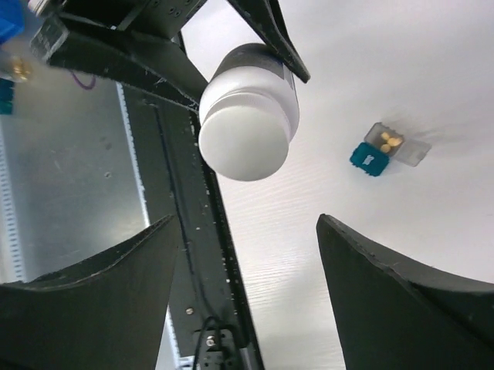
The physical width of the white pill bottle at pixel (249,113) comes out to 5.0 cm.
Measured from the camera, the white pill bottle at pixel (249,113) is 12.1 cm away.
